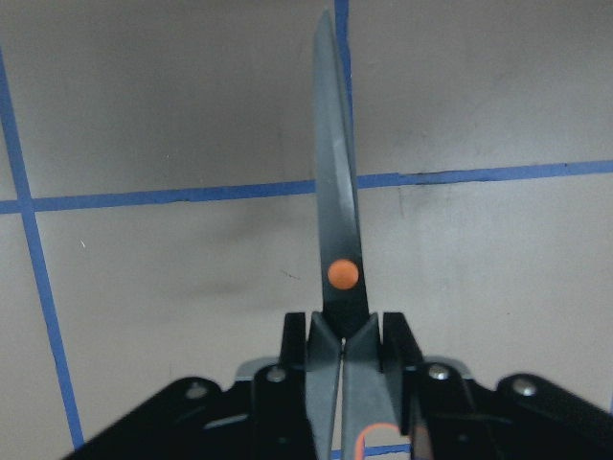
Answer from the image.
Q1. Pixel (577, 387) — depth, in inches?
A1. 15.6

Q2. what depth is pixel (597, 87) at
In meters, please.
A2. 0.335

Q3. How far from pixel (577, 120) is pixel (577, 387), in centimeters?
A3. 23.2

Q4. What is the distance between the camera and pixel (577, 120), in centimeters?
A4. 34.0

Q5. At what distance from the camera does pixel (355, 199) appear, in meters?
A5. 0.151

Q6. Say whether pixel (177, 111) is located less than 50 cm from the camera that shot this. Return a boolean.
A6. true

